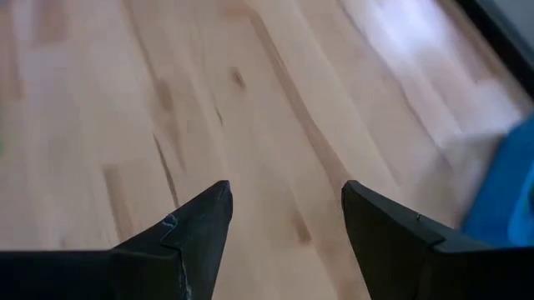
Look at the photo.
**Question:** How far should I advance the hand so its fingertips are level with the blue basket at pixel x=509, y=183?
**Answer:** Approximately 8.1 cm

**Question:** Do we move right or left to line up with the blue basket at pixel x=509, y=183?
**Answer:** Right

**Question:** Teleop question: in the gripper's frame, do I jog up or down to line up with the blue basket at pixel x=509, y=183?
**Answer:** Down

